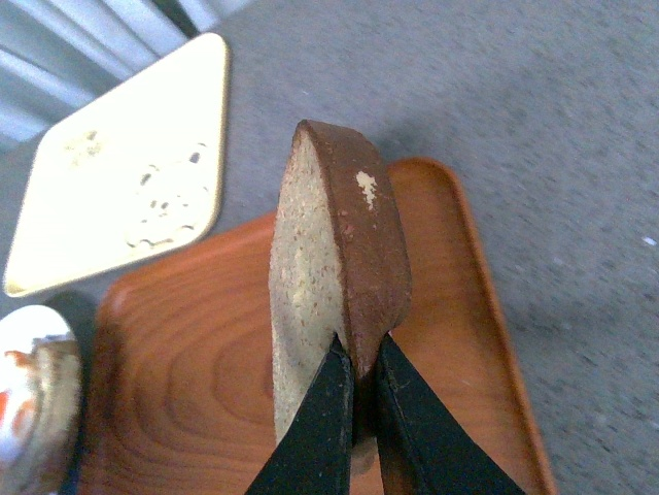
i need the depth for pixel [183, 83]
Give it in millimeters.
411 millimeters.

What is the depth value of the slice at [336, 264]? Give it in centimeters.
9.0 centimeters.

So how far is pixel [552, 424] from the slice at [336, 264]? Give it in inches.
5.8 inches.

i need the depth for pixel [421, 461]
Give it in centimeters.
6.4 centimeters.

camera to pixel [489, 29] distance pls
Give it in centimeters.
25.7 centimeters.

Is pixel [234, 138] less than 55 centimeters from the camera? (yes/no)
Yes.

